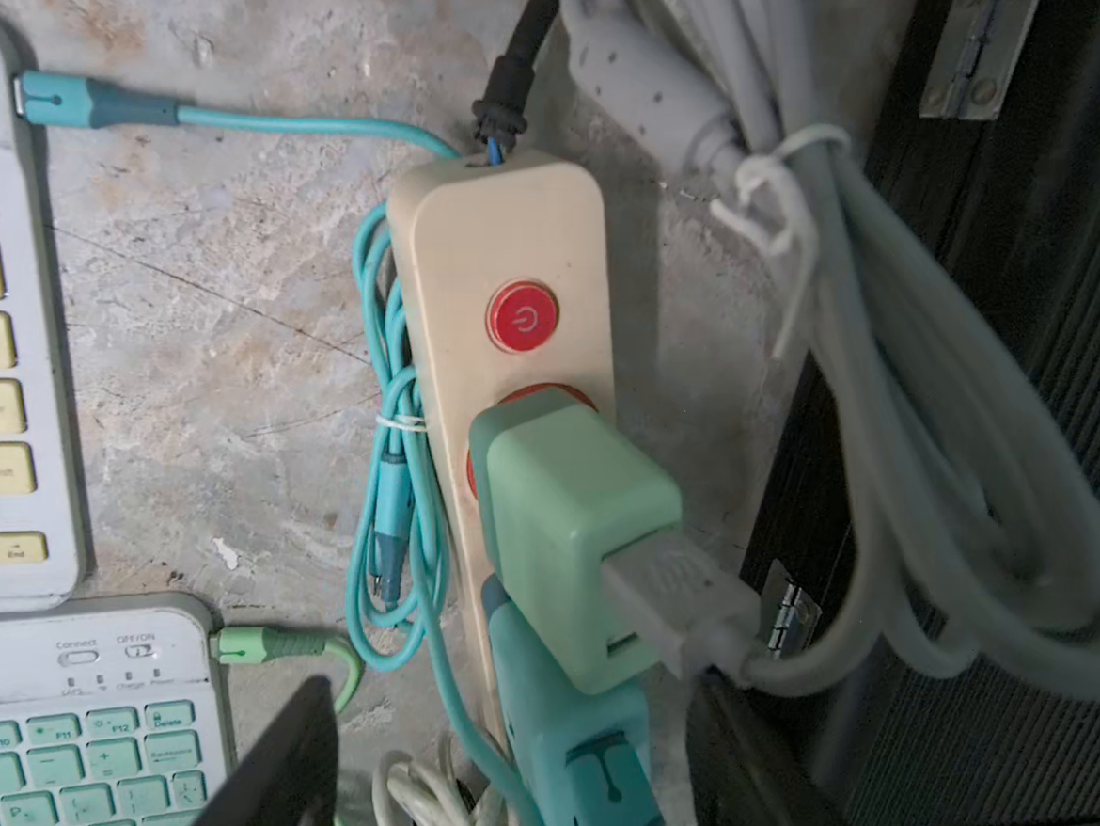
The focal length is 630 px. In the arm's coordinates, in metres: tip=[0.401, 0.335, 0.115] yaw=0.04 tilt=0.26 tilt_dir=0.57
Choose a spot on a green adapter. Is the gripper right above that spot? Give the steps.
Green adapter: pixel (573, 492)
Spot straight below the gripper: (442, 475)
Error right in the image ~ 0.023 m
Error up in the image ~ 0.012 m (measured parallel to the ground, though from here the point appears below the landing spot)
Image right, in the arm's axes = (cos(yaw), sin(yaw)) = (cos(0.04), sin(0.04)) = (0.999, 0.040)
Image up, in the arm's axes = (-sin(yaw), cos(yaw)) = (-0.040, 0.999)
Move = error right * image right + error up * image up = 0.023 * (0.999, 0.040) + 0.012 * (-0.040, 0.999) = (0.022, 0.013) m
Goal = tip + move = (0.401, 0.335) + (0.022, 0.013) = (0.423, 0.348) m
Length of the move = sqrt(0.022**2 + 0.013**2) = 0.026 m
Lined up (within 0.02 m)? 0.026 >= 0.02, so no
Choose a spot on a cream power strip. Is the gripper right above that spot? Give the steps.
Cream power strip: pixel (498, 237)
Spot straight below the gripper: (442, 475)
Error right in the image ~ 0.014 m
Error up in the image ~ 0.054 m
Image right, in the arm's axes = (cos(yaw), sin(yaw)) = (cos(0.04), sin(0.04)) = (0.999, 0.040)
Image up, in the arm's axes = (-sin(yaw), cos(yaw)) = (-0.040, 0.999)
Move = error right * image right + error up * image up = 0.014 * (0.999, 0.040) + 0.054 * (-0.040, 0.999) = (0.012, 0.055) m
Goal = tip + move = (0.401, 0.335) + (0.012, 0.055) = (0.413, 0.390) m
Length of the move = sqrt(0.012**2 + 0.055**2) = 0.056 m
Lined up (within 0.02 m)? 0.056 >= 0.02, so no
